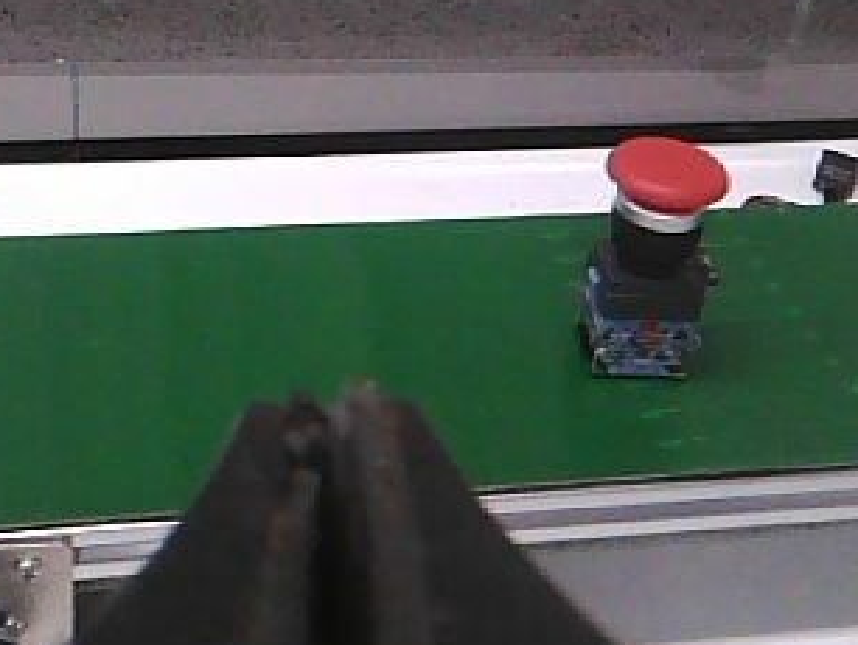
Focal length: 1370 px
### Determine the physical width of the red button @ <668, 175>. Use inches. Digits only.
1.4

